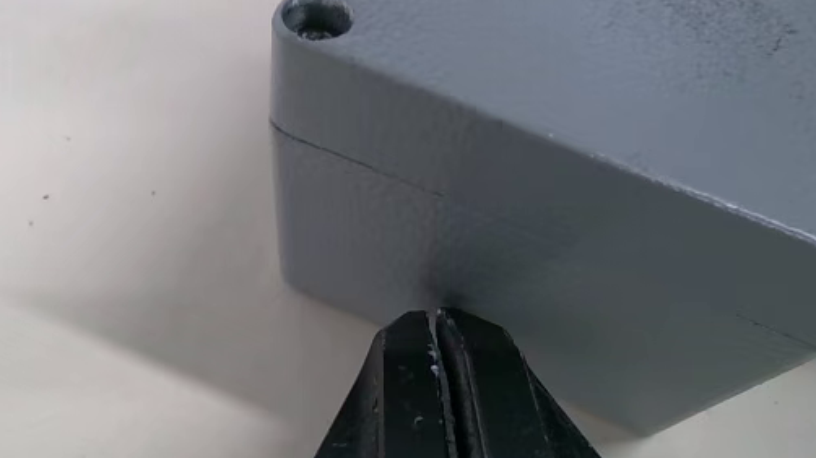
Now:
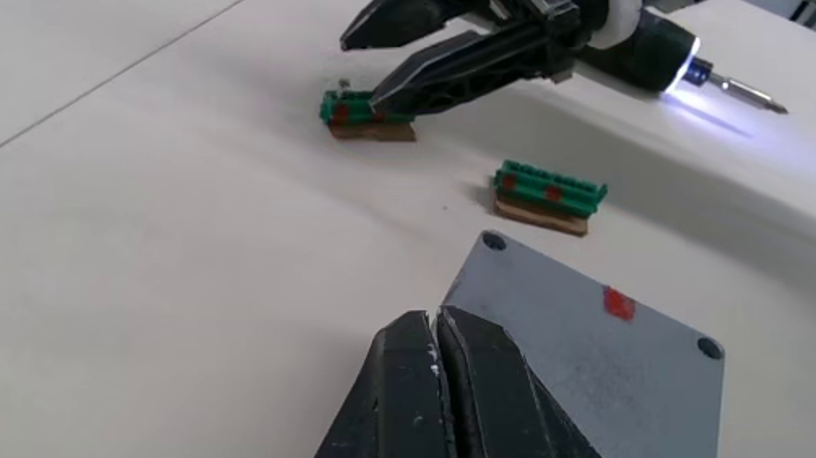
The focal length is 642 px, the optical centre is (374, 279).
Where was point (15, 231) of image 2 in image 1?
out of view
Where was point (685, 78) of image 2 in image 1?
out of view
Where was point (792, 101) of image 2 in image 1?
out of view
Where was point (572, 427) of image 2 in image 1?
on the gripper
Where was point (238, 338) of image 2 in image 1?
[117, 60]
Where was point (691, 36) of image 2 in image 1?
out of view
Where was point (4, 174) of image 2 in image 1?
out of view
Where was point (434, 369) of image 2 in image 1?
on the gripper
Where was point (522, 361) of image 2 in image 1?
on the gripper
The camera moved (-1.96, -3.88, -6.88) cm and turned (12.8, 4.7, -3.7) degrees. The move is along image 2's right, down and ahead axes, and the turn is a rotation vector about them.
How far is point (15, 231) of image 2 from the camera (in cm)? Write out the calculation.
Same point in image 1: out of view, so can't triangulate
Depth by eye ≈ 21.6 cm
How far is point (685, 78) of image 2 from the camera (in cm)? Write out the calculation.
Same point in image 1: out of view, so can't triangulate
Depth by eye ≈ 40.1 cm
